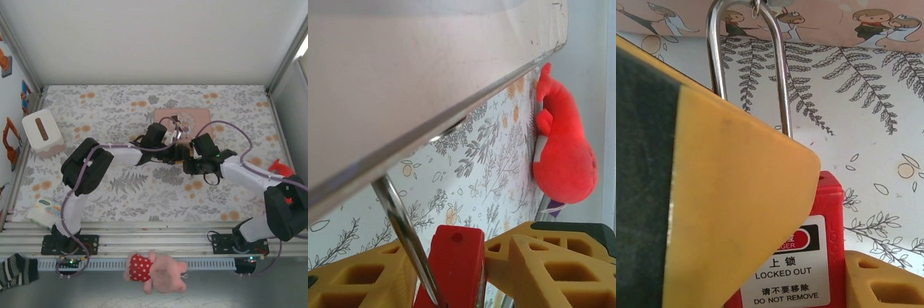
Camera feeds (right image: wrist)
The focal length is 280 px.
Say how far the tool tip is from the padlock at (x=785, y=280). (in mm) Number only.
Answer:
20
